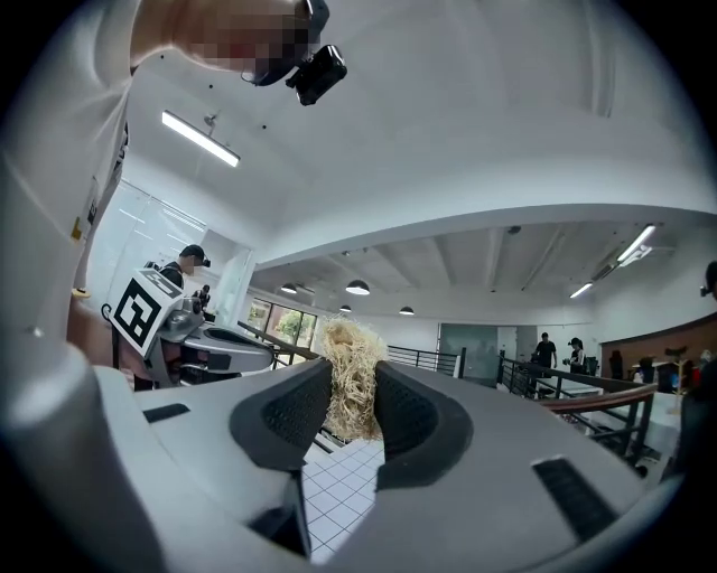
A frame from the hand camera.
Taking depth into account, the scrubber located at (352, 368) and the surface at (491, 177) are 1.58 meters apart.
The distance between the lens and the scrubber located at (352, 368) is 0.10 meters.
Relative to the camera, the surface at (341, 284) sits at a depth of 5.83 meters.
The camera is separated from the surface at (491, 177) by 0.96 meters.
